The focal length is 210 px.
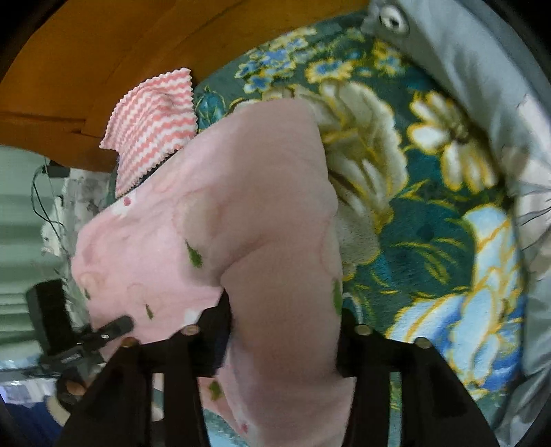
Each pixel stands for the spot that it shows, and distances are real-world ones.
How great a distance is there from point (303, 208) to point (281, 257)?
1.03 inches

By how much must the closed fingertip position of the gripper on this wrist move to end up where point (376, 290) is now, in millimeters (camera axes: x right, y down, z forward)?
(77, 5, 16)

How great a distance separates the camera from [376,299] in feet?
0.48

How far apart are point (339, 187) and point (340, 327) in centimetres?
10.8

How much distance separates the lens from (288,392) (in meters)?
0.07

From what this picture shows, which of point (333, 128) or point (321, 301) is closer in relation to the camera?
point (321, 301)

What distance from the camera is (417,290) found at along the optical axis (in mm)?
131

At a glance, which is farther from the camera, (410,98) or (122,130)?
(122,130)

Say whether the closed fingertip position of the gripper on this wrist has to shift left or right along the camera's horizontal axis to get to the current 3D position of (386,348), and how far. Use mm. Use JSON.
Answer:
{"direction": "right", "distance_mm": 43}

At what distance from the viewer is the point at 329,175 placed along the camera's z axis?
0.16m

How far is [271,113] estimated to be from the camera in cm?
11.1

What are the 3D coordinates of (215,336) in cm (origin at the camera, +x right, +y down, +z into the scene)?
(-2.4, 4.1, 7.7)

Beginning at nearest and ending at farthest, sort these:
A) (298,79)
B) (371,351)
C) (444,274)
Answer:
(371,351), (444,274), (298,79)

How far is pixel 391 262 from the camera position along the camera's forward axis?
5.51 inches

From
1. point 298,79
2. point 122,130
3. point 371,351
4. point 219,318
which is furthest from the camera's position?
point 122,130

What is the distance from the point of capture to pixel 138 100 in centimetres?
20.5

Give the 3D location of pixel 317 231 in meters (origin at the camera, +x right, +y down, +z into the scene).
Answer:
(0.020, -0.002, 0.100)

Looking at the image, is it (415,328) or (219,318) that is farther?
(415,328)

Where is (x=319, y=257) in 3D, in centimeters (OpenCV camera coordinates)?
(2.1, 1.0, 9.6)

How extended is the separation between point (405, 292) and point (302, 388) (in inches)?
4.33

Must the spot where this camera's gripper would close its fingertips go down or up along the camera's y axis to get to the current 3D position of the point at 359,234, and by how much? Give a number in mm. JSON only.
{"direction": "up", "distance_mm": 38}

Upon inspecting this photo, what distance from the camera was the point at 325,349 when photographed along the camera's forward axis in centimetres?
7.9

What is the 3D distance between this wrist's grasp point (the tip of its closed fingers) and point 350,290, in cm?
6.4

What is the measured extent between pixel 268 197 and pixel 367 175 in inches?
3.50

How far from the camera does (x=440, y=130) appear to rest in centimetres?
11.3

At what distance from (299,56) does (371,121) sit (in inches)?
4.49
